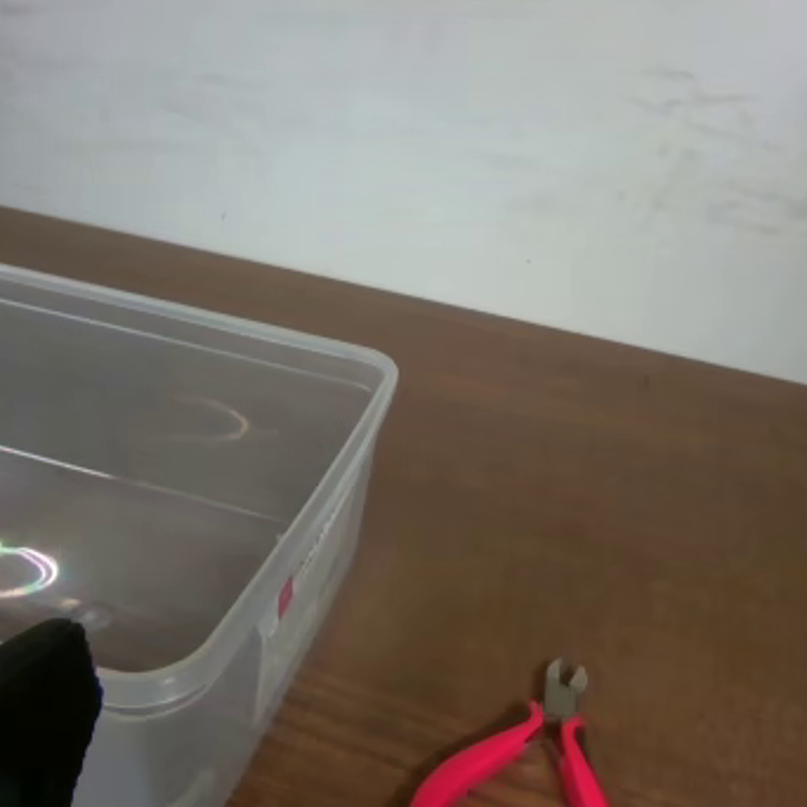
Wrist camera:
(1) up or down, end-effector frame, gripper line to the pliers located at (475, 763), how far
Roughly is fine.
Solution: Down by 17 cm
